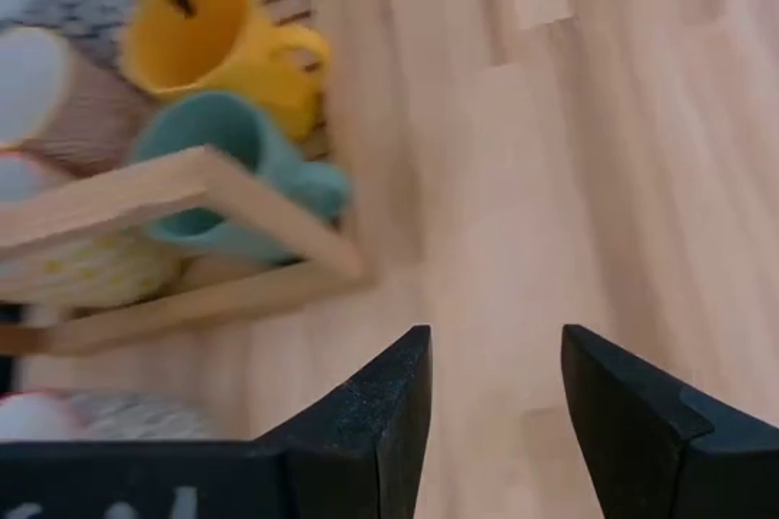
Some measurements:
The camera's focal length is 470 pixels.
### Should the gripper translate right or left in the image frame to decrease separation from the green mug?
Left.

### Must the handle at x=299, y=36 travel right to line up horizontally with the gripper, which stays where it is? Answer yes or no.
Yes.

